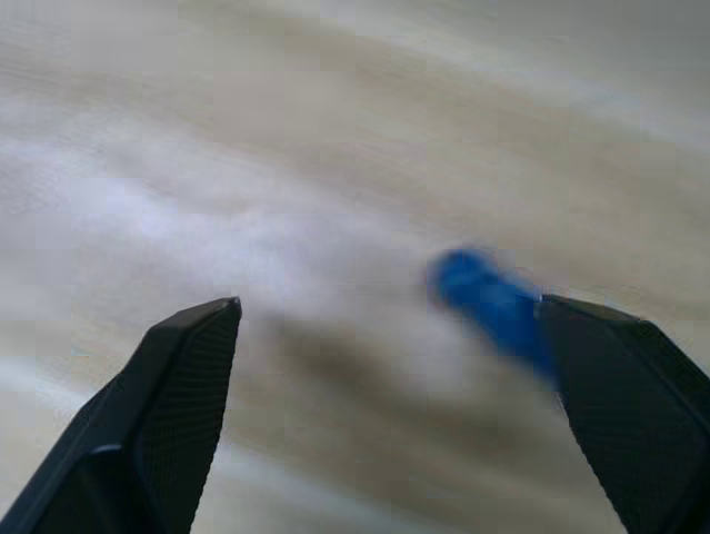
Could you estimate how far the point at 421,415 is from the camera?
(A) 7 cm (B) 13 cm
(B) 13 cm
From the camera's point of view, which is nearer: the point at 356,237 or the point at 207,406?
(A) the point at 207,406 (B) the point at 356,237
(A) the point at 207,406
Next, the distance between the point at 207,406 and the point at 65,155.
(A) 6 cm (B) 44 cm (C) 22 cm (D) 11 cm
(D) 11 cm
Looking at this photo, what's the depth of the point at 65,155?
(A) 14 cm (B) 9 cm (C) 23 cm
(A) 14 cm
